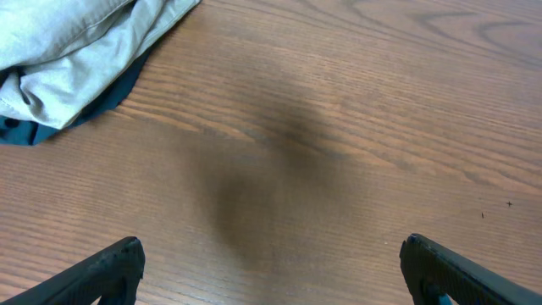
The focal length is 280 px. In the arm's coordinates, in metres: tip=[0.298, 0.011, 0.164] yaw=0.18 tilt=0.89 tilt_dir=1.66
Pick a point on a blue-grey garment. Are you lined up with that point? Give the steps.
Blue-grey garment: at (21, 132)
Going straight down, the gripper lands at: (251, 267)
Offset right in the picture ≈ -0.218 m
Offset up in the picture ≈ 0.112 m
Picture right, in the arm's axes = (cos(yaw), sin(yaw)) = (cos(0.18), sin(0.18)) = (0.984, 0.179)
Picture up, in the arm's axes = (-sin(yaw), cos(yaw)) = (-0.179, 0.984)
Move = offset right * picture right + offset up * picture up = -0.218 * (0.984, 0.179) + 0.112 * (-0.179, 0.984) = (-0.235, 0.071) m
Target = tip + move = (0.298, 0.011) + (-0.235, 0.071) = (0.063, 0.082) m
Distance to move = sqrt((-0.235)^2 + 0.071^2) = 0.245 m
Lined up (within 0.02 m)? 0.245 >= 0.02, so no
